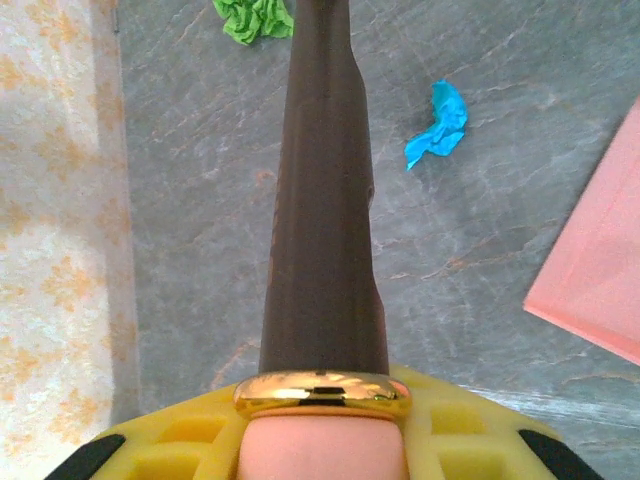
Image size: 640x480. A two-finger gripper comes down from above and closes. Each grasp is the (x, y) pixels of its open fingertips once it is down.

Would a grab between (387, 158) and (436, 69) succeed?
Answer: No

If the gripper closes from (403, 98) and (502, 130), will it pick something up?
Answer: Yes

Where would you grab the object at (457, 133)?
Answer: [[407, 174], [457, 84]]

